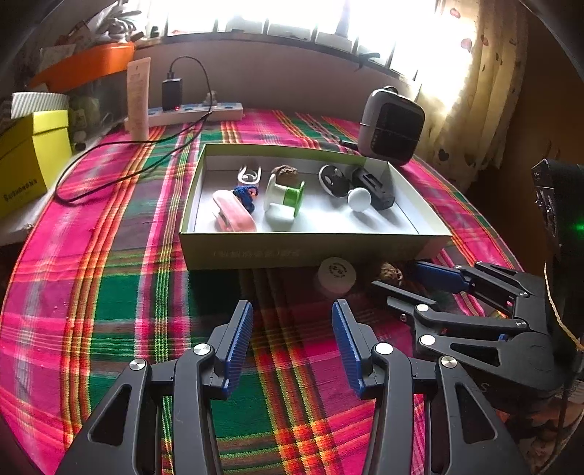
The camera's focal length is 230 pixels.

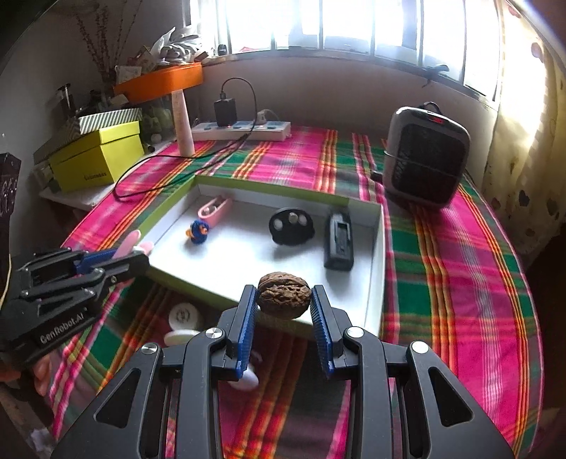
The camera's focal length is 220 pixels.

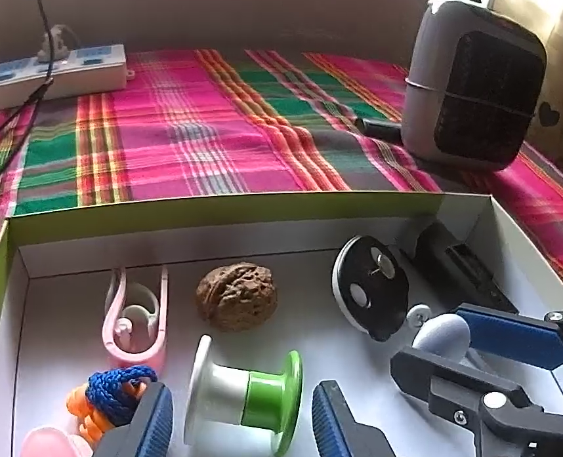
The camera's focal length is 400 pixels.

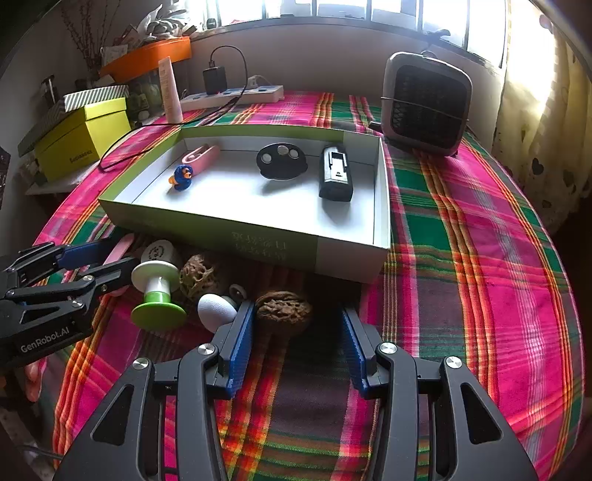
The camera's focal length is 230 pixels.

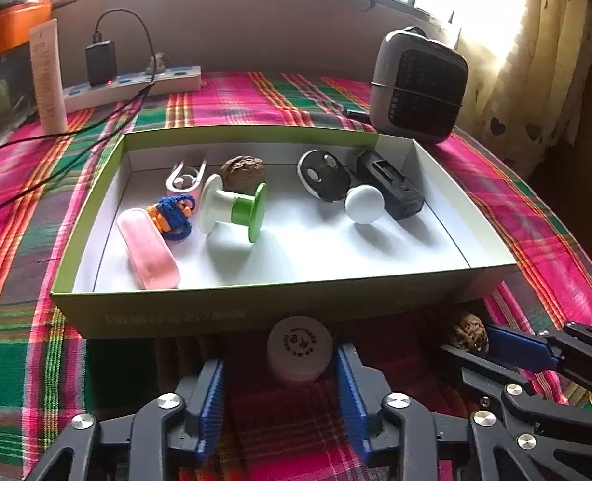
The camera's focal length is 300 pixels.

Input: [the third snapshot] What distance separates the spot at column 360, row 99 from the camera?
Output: 38.8 centimeters
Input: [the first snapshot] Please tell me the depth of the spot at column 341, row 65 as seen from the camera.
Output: 49.1 centimeters
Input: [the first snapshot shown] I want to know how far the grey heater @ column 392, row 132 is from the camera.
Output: 31.8 centimeters
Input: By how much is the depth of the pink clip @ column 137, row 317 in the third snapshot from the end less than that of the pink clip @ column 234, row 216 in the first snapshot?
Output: 2.7 centimeters
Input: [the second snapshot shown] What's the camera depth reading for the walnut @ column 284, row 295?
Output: 10.6 centimeters
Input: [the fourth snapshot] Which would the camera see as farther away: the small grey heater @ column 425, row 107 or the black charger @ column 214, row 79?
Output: the black charger
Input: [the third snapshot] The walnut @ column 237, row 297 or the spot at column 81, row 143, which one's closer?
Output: the walnut @ column 237, row 297
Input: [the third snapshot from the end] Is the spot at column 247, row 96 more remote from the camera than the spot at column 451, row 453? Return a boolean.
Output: true
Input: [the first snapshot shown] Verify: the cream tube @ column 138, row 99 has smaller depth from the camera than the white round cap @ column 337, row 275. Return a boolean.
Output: false
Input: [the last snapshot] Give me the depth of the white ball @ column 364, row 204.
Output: 18.4 centimeters
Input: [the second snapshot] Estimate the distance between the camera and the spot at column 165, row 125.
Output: 49.8 centimeters
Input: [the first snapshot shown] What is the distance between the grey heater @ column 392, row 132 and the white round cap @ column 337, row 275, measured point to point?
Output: 30.8 centimeters
